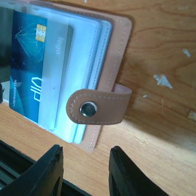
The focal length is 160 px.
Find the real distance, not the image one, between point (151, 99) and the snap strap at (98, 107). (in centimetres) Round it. It comes to 4 cm.
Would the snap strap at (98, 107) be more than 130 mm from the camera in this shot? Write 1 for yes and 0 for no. 0
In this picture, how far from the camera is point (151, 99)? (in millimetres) It's roughly 106 mm from the lens.
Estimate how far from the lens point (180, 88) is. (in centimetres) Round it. The camera is 10 cm from point (180, 88).
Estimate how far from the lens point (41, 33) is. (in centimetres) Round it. 11 cm, roughly.
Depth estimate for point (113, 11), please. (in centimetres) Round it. It's about 10 cm away.
